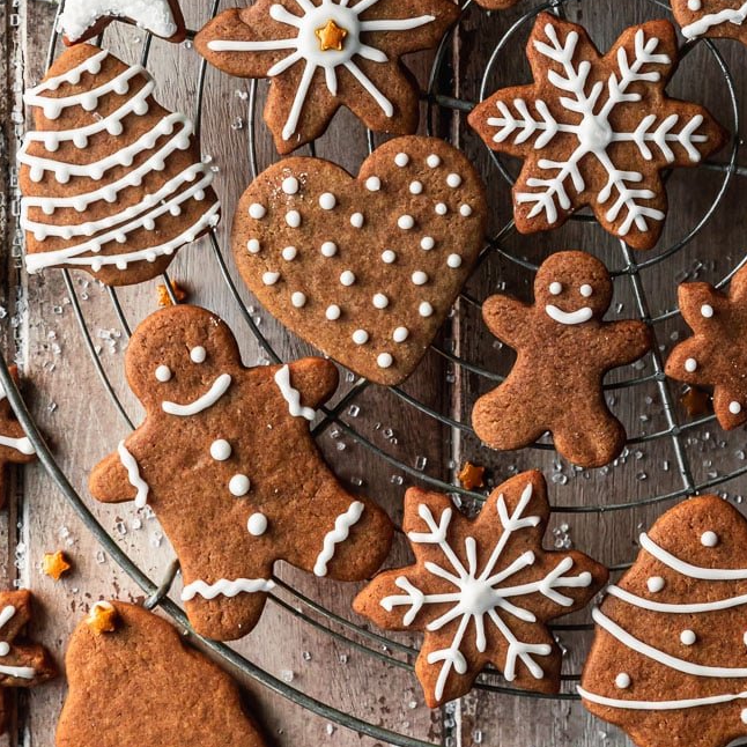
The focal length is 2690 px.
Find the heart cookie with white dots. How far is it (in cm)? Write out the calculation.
Pixel: (363, 251)
Endpoints: (246, 283), (483, 215)
Apparent span = √((483 − 246)² + (283 − 215)²) = 247 px
Actual span ≈ 6.3 cm
Depth = focal length × actual span / apparent span = 2690 × 6.3 / 247 = 68.6 cm
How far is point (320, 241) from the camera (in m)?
0.68
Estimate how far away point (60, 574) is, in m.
0.72
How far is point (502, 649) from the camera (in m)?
0.67
